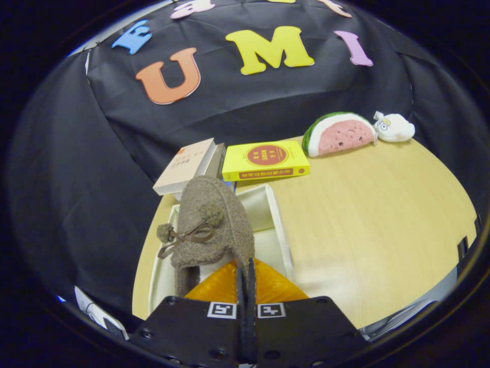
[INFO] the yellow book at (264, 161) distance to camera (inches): 20
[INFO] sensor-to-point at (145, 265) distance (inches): 14
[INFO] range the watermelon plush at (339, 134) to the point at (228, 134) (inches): 20
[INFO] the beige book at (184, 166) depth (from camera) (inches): 20
